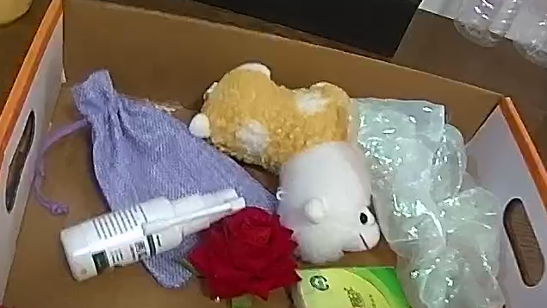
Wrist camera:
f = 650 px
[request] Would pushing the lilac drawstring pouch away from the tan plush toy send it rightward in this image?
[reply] No
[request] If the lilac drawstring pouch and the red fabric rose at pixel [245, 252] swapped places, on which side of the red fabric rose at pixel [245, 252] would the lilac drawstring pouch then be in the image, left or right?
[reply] Right
